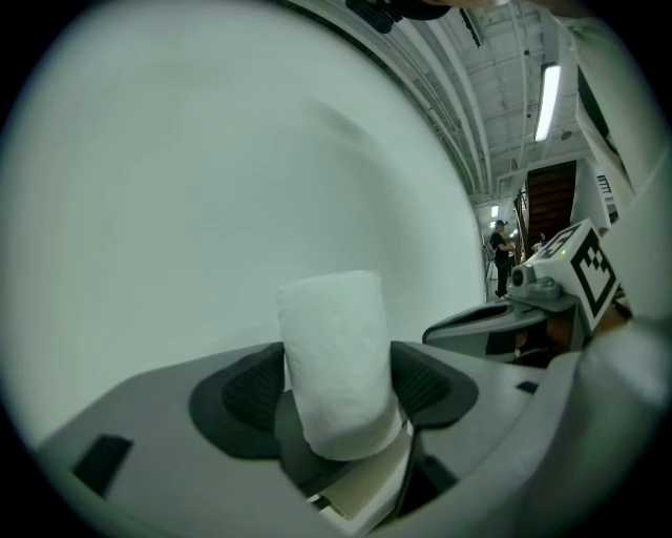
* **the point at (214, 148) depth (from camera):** 0.10 meters
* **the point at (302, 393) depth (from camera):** 0.07 meters
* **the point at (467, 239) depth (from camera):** 1.02 meters
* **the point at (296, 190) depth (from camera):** 0.16 meters
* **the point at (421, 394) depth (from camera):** 0.05 meters
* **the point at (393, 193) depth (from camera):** 0.30 meters
